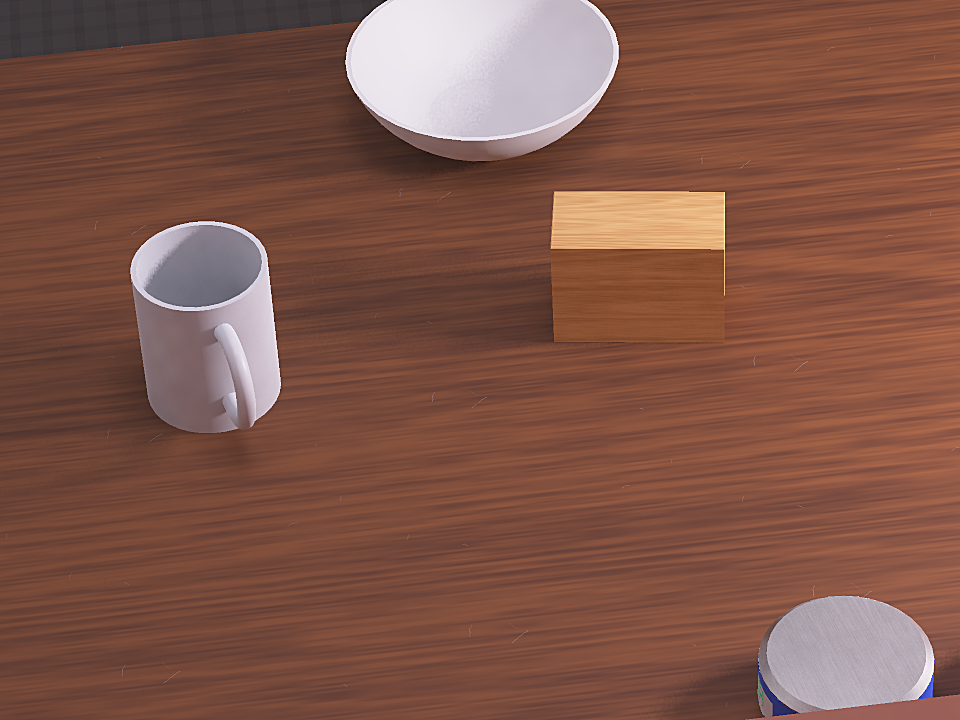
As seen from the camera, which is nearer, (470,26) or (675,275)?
(675,275)

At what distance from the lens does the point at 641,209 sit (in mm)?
1979

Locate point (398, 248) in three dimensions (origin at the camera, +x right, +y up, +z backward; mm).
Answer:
(-46, 63, -2069)

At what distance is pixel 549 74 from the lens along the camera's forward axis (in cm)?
216.7

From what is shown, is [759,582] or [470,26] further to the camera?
[470,26]

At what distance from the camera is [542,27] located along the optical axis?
7.136ft

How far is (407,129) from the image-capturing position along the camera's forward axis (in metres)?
2.074

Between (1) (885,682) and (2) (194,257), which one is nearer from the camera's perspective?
(1) (885,682)

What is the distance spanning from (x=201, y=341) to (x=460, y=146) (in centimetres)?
23.2

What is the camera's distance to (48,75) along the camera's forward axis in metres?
2.201

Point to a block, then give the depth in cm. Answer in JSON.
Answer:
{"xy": [638, 267], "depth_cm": 196.4}

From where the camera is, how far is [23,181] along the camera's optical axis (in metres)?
2.128

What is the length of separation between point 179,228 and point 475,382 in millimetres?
180

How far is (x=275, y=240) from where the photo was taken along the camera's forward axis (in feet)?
6.819

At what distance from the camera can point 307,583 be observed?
1.876 m

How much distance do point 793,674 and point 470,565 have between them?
19.8 cm

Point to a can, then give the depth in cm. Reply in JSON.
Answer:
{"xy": [842, 657], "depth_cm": 177.4}

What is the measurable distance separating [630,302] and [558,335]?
0.152 feet

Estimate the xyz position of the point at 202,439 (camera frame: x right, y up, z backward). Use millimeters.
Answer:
(-148, -42, -1959)
